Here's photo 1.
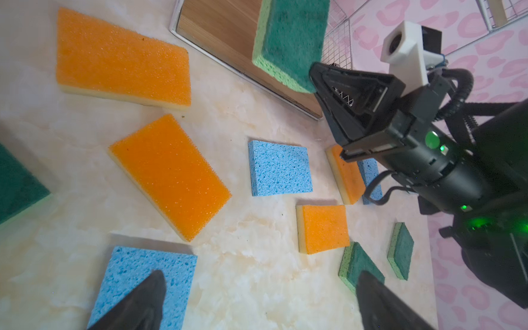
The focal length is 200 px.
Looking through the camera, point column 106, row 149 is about 191 mm away.
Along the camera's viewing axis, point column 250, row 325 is 242 mm out.
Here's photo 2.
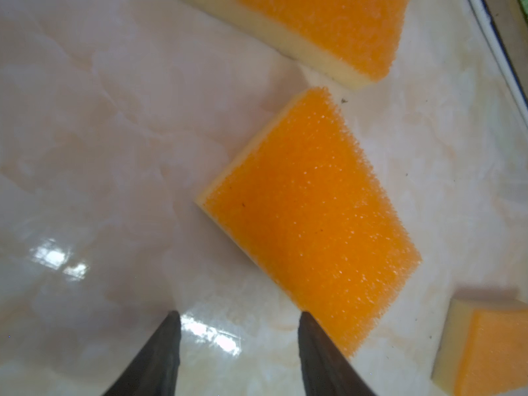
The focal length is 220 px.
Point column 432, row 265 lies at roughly 185 mm from the camera.
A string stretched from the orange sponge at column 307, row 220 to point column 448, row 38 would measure 157 mm.
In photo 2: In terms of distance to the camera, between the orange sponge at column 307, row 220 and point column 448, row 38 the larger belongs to point column 448, row 38.
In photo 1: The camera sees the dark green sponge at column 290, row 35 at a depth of 182 mm.
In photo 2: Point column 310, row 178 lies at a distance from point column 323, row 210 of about 16 mm.
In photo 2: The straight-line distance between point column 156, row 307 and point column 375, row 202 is 118 mm.
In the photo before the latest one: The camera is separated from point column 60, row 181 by 166 mm.
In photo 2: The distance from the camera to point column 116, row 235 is 84 mm.
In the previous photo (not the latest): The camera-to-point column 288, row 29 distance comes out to 180 mm.
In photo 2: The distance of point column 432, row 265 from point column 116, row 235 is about 215 mm.
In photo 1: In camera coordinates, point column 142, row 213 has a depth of 199 mm.
